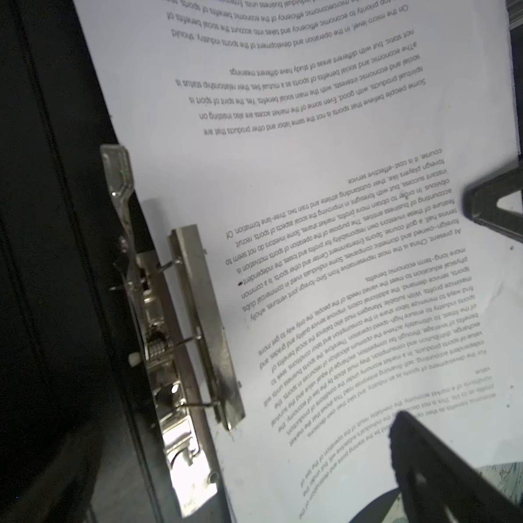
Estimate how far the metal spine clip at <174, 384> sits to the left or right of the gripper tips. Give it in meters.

left: 0.028

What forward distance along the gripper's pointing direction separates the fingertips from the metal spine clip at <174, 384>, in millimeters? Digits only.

23

